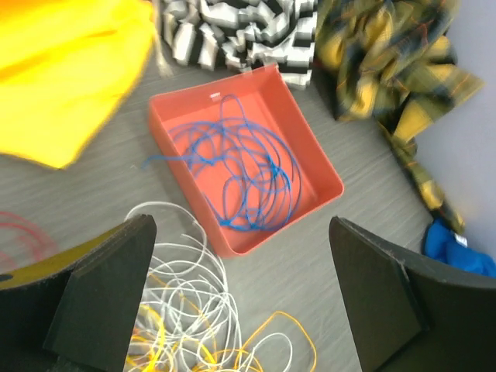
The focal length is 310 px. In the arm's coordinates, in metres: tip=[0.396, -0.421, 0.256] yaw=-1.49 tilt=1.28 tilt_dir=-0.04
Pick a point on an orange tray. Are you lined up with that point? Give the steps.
Orange tray: at (269, 105)
Going straight down, the gripper lands at: (171, 272)
Offset right in the image ≈ 0.119 m
Offset up in the image ≈ 0.246 m
Image right, in the arm's axes = (cos(yaw), sin(yaw)) = (cos(-1.49), sin(-1.49)) = (0.081, -0.997)
Image up, in the arm's axes = (-sin(yaw), cos(yaw)) = (0.997, 0.081)
Move = offset right · image right + offset up · image up = 0.119 · (0.081, -0.997) + 0.246 · (0.997, 0.081) = (0.255, -0.099) m
Target = tip + move = (0.396, -0.421) + (0.255, -0.099) = (0.651, -0.520) m
Length of the move = √(0.255² + (-0.099)²) = 0.274 m
Lined up (within 0.02 m)? 0.274 ≥ 0.02, so no
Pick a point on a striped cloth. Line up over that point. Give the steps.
Striped cloth: at (242, 35)
Going straight down, the gripper lands at: (171, 272)
Offset right in the image ≈ 0.052 m
Offset up in the image ≈ 0.293 m
Image right, in the arm's axes = (cos(yaw), sin(yaw)) = (cos(-1.49), sin(-1.49)) = (0.081, -0.997)
Image up, in the arm's axes = (-sin(yaw), cos(yaw)) = (0.997, 0.081)
Move = offset right · image right + offset up · image up = 0.052 · (0.081, -0.997) + 0.293 · (0.997, 0.081) = (0.296, -0.028) m
Target = tip + move = (0.396, -0.421) + (0.296, -0.028) = (0.692, -0.449) m
Length of the move = √(0.296² + (-0.028)²) = 0.297 m
Already lined up (within 0.02 m)? 0.297 ≥ 0.02, so no
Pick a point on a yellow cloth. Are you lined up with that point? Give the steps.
Yellow cloth: at (74, 54)
Going straight down, the gripper lands at: (171, 272)
Offset right in the image ≈ -0.130 m
Offset up in the image ≈ 0.213 m
Image right, in the arm's axes = (cos(yaw), sin(yaw)) = (cos(-1.49), sin(-1.49)) = (0.081, -0.997)
Image up, in the arm's axes = (-sin(yaw), cos(yaw)) = (0.997, 0.081)
Move = offset right · image right + offset up · image up = -0.130 · (0.081, -0.997) + 0.213 · (0.997, 0.081) = (0.202, 0.147) m
Target = tip + move = (0.396, -0.421) + (0.202, 0.147) = (0.598, -0.274) m
Length of the move = √(0.202² + 0.147²) = 0.250 m
Lined up (within 0.02 m)? 0.250 ≥ 0.02, so no
